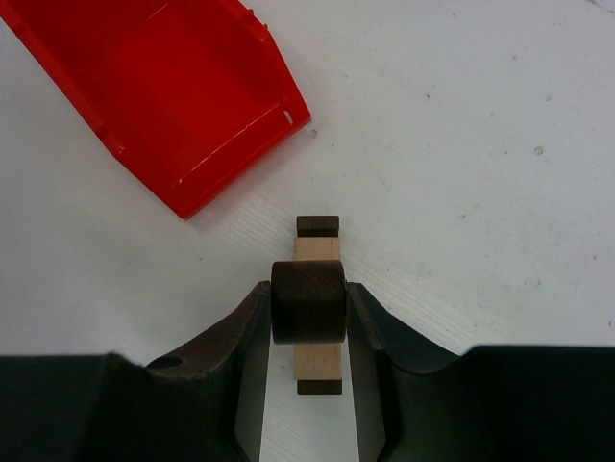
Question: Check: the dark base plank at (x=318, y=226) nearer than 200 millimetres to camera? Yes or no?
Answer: no

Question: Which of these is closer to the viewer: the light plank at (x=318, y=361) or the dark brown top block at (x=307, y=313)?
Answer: Pretty sure it's the dark brown top block.

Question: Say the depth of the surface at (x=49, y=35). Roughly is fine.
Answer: The camera is 268 millimetres from the surface at (x=49, y=35).

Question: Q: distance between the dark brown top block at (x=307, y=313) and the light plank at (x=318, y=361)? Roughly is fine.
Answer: Somewhere around 94 millimetres.

